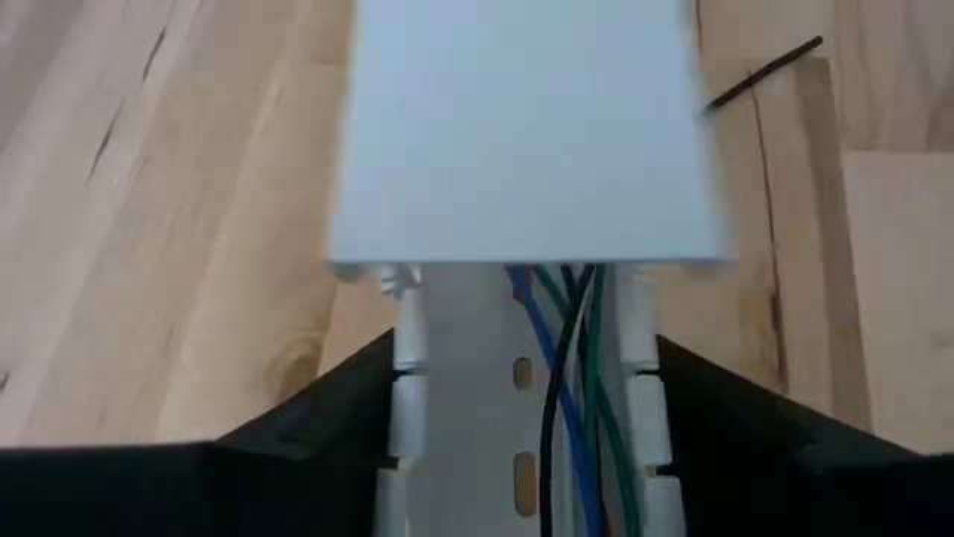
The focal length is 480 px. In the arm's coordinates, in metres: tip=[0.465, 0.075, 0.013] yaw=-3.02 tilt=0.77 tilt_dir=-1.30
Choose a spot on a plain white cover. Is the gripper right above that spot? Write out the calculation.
Plain white cover: at (525, 155)
Going straight down, the gripper lands at: (530, 374)
Gap right in the image: about 0.004 m
Gap up in the image: about 0.027 m
Image right, in the arm's axes = (cos(yaw), sin(yaw)) = (cos(-3.02), sin(-3.02)) = (-0.993, -0.121)
Image up, in the arm's axes = (-sin(yaw), cos(yaw)) = (0.121, -0.993)
Move = gap right * image right + gap up * image up = 0.004 * (-0.993, -0.121) + 0.027 * (0.121, -0.993) = (-0.001, -0.027) m
Goal = tip + move = (0.465, 0.075) + (-0.001, -0.027) = (0.464, 0.048) m
Distance to move = sqrt((-0.001)^2 + (-0.027)^2) = 0.027 m
Lined up (within 0.02 m)? 0.027 >= 0.02, so no
